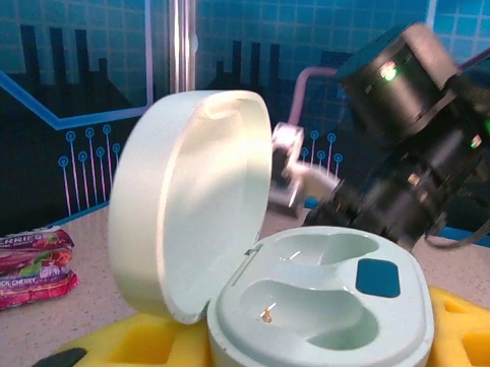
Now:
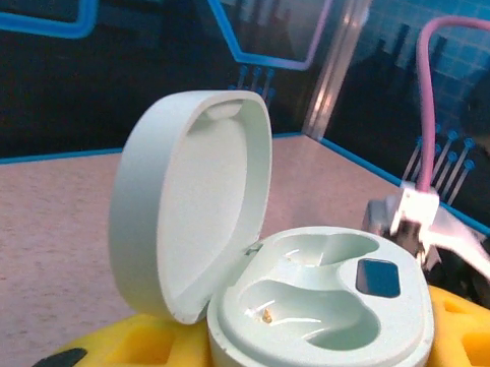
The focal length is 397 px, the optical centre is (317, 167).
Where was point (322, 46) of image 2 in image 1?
[160, 84]
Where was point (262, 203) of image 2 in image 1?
moved
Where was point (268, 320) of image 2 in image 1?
moved
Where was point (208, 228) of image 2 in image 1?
moved
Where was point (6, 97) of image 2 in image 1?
out of view
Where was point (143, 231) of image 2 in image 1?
on the gripper
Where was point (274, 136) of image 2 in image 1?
hidden
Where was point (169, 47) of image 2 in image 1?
out of view
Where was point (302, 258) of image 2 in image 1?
moved
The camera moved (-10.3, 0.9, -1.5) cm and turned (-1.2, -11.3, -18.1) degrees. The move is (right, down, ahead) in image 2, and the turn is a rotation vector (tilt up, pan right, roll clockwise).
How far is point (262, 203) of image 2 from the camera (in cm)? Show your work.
In image 1: it moved, so can't triangulate
Depth by eye ≈ 10.2 cm
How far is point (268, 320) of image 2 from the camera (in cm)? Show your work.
In image 1: it moved, so can't triangulate
Depth by eye ≈ 6.9 cm
